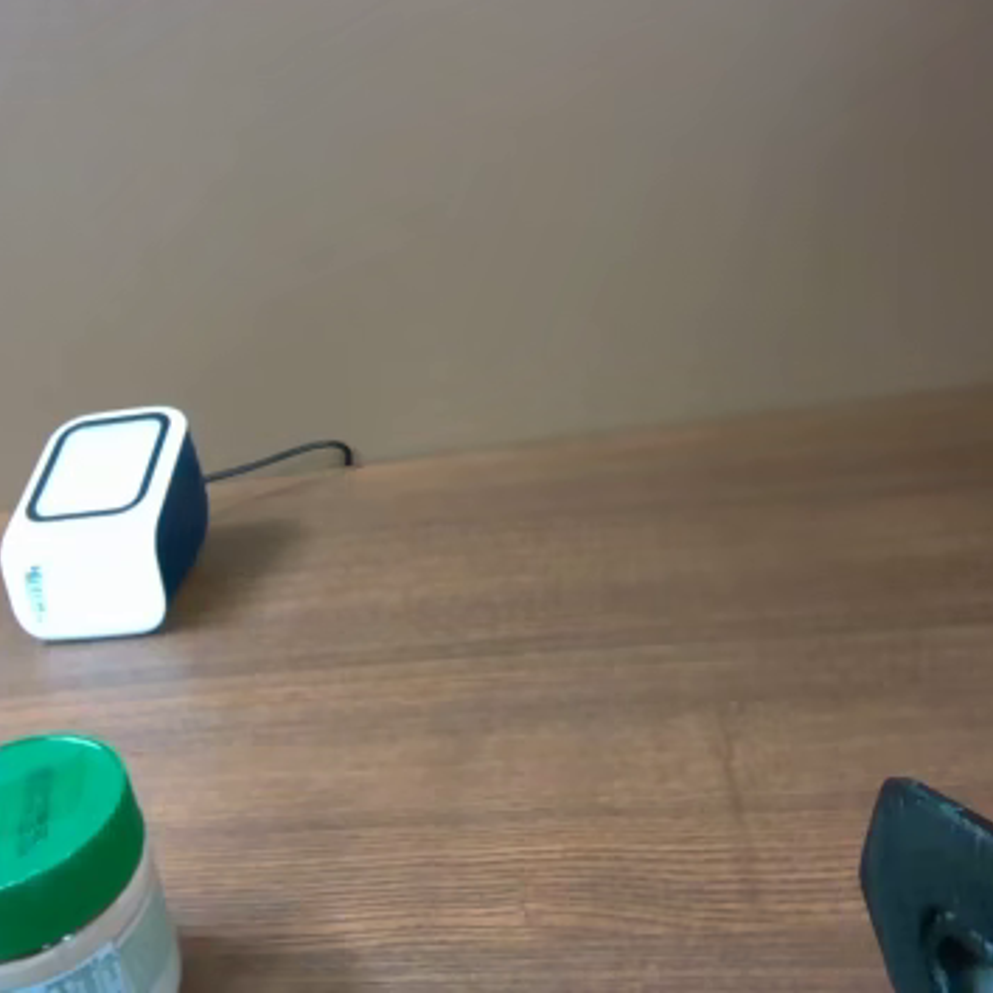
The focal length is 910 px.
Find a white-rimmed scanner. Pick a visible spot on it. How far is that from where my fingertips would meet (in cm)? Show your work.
Where the fingertips would meet: pixel (424, 818), depth ≈ 9.5 cm
White-rimmed scanner: pixel (102, 542), depth ≈ 47.4 cm
Ahead = object depth - fingertip depth = 47.4 - 9.5 = 37.9 cm
Right of the fingertips ≈ -16.9 cm
Down from the fingertips ≈ -0.4 cm
Distance = sqrt(ahead^2 + right^2 + down^2) = sqrt(37.9^2 + (-16.9)^2 + (-0.4)^2) = 41.5 cm
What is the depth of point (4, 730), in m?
0.432
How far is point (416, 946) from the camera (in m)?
0.290
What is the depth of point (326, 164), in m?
0.561
